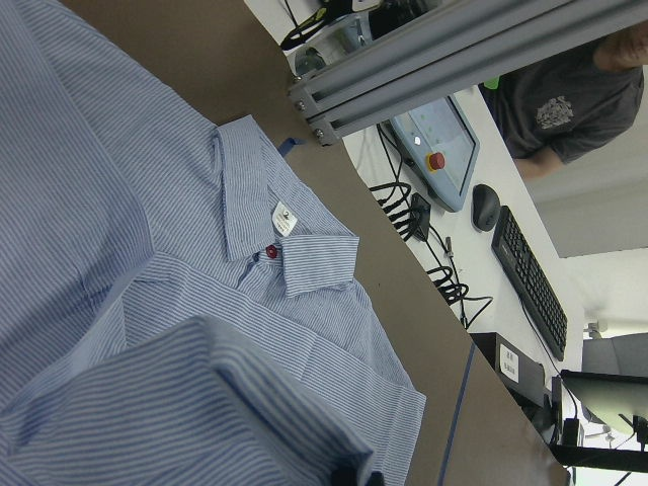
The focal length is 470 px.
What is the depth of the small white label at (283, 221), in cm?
45.1
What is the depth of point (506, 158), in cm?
119.4
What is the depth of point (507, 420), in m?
0.706
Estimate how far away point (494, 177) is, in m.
1.110
